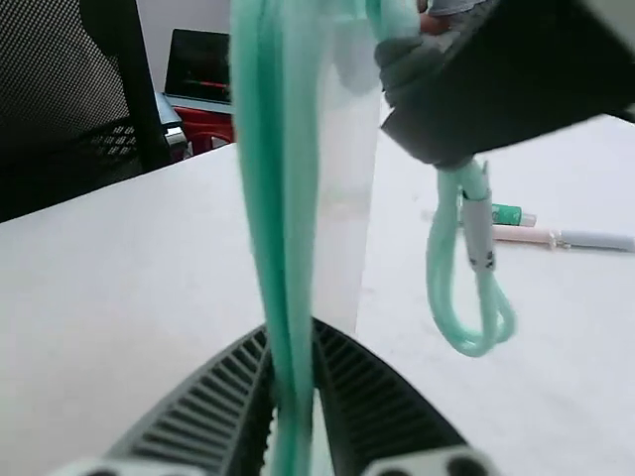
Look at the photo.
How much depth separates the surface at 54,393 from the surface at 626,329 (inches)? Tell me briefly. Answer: Roughly 1.6 inches farther from the camera.
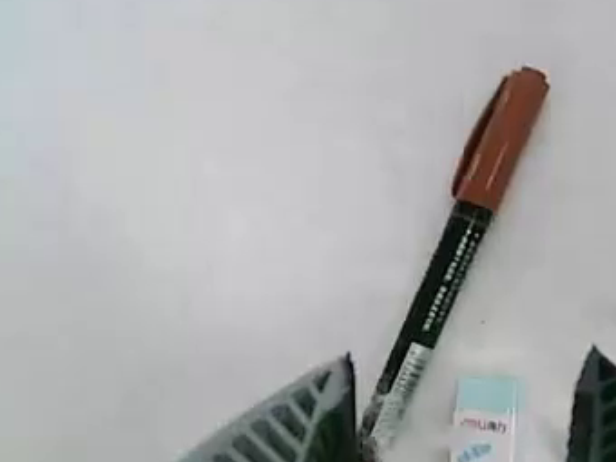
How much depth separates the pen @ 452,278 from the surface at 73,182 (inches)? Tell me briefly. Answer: Roughly 1.7 inches farther from the camera.
